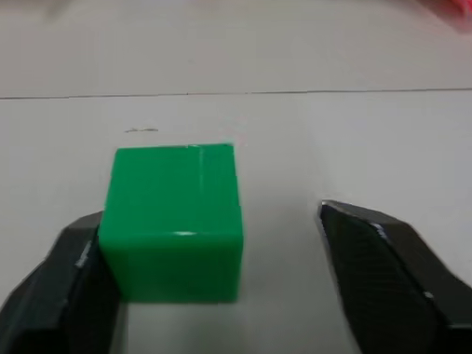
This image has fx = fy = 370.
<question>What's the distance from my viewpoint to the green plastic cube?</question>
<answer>The distance between the lens and the green plastic cube is 0.074 m.</answer>
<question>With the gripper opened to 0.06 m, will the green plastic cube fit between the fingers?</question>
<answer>yes</answer>
